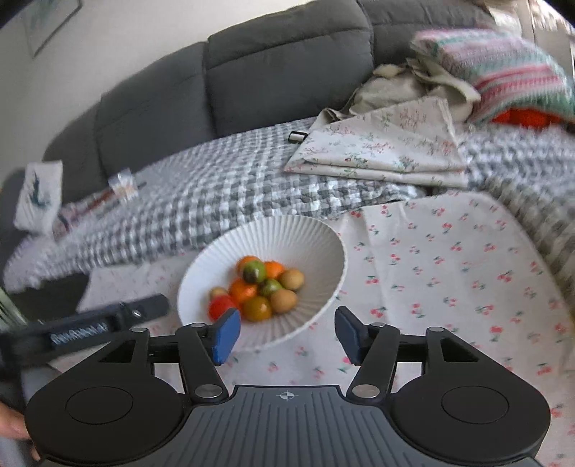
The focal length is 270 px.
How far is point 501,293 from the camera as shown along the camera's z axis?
0.211 m

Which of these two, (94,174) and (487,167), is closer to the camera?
(487,167)

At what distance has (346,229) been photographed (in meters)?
0.366

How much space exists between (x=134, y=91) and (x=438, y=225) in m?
1.146

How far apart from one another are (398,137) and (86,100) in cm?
149.4

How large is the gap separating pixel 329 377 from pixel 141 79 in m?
1.185

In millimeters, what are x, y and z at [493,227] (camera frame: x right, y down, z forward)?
(255, -26, 262)

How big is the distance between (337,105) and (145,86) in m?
0.752

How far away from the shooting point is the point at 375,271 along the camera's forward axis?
1.011 feet

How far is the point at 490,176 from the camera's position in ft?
1.057

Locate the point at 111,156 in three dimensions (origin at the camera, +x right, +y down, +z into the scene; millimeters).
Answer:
(-751, -391, 915)

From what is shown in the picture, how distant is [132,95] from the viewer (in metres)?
0.830

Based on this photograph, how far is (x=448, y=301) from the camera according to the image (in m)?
0.241

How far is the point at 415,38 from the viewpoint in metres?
0.467

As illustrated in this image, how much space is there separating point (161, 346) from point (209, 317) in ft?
0.674

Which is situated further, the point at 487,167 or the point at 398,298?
the point at 487,167

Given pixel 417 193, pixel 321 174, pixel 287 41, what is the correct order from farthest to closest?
pixel 287 41
pixel 321 174
pixel 417 193

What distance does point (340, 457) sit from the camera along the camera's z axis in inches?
1.45

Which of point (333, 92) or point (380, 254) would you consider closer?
point (380, 254)

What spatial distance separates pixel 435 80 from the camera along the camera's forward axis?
42.1 cm

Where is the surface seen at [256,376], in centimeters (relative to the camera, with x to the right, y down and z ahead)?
(-3.3, 13.1, 25.1)

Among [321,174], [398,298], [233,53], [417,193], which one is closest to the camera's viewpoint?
[398,298]

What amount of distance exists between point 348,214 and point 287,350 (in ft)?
0.673
